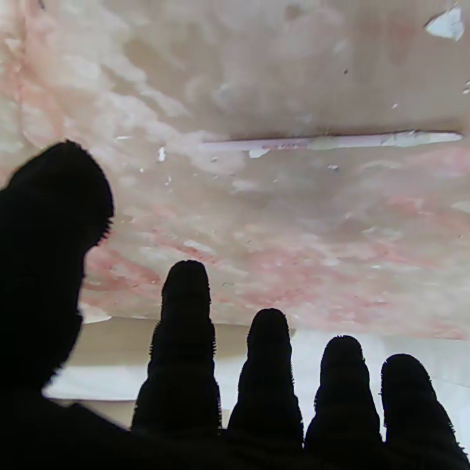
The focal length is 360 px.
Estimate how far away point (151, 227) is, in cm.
34.5
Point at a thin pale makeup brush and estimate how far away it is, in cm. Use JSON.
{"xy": [331, 141], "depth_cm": 20.8}
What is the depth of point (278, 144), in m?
0.22
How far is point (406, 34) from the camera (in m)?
0.15
